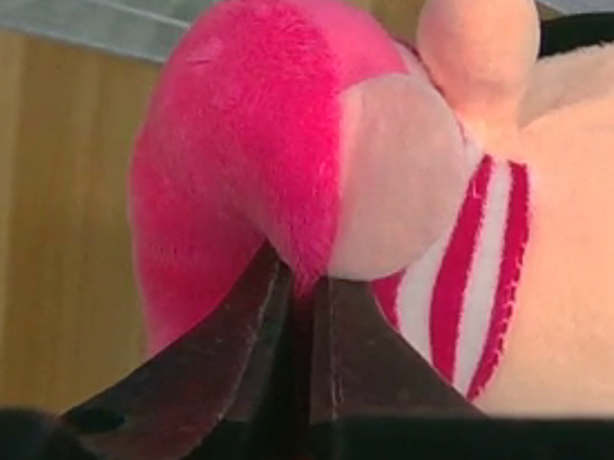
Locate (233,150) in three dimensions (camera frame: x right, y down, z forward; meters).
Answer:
(-0.011, -0.012, 0.136)

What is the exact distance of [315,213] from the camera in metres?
0.12

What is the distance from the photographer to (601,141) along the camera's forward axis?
0.16m

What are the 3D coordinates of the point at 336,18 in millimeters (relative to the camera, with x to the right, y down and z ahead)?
(5, -34, 141)

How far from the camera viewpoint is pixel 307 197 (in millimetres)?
125

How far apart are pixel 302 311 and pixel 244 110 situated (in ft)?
0.13

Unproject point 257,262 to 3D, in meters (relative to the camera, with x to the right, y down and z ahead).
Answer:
(-0.007, 0.005, 0.130)

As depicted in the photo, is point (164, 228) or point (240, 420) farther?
point (164, 228)

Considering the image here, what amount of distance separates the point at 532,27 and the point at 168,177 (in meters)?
0.07

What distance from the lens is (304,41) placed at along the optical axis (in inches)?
5.37

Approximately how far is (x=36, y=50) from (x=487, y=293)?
359 mm

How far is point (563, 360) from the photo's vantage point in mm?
157

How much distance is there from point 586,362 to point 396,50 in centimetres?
6.5

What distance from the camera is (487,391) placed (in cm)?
15.5

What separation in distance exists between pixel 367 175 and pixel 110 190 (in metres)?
0.37

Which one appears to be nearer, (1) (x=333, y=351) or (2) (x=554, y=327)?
(1) (x=333, y=351)

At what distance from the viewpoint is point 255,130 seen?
133 millimetres

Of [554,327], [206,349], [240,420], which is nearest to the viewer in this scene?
[240,420]

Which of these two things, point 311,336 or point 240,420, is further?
point 311,336

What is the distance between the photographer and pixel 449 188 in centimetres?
13.5

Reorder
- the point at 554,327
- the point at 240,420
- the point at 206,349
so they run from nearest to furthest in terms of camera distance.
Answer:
the point at 240,420
the point at 206,349
the point at 554,327

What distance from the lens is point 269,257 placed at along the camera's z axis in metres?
0.13

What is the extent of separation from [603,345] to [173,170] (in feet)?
0.27
